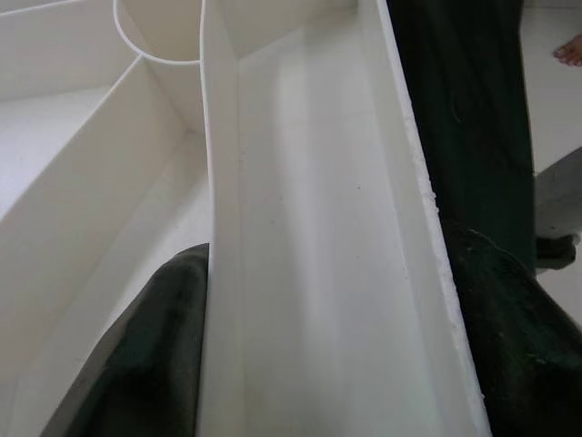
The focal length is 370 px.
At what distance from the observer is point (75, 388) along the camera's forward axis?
0.06 m

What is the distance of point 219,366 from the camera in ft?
0.27

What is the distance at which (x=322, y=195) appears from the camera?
120 millimetres

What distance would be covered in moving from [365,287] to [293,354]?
27 mm

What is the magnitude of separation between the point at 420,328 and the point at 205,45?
4.34 inches

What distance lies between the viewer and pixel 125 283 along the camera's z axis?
124 mm

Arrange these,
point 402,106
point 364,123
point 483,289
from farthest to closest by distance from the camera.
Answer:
point 364,123 → point 402,106 → point 483,289

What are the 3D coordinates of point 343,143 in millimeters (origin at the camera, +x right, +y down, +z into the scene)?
(17, -26, 128)

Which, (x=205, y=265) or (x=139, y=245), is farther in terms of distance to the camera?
(x=139, y=245)

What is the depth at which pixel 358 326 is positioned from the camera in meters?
0.10

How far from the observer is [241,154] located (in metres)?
0.13

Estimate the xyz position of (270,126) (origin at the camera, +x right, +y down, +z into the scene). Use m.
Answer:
(-0.009, -0.035, 0.139)

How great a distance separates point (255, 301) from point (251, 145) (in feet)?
0.19

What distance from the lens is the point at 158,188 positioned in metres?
0.14

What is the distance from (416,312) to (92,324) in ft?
0.33

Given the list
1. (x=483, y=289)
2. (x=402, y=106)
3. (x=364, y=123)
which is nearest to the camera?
(x=483, y=289)

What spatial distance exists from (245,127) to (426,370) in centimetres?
10.1

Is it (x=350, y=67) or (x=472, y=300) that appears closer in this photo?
(x=472, y=300)

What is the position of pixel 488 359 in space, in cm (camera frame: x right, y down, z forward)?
(3.2, 2.3, 6.0)

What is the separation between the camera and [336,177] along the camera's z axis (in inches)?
4.81

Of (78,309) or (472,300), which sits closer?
(472,300)

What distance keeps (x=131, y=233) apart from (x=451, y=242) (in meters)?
0.11

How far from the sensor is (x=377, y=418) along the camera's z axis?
87 mm
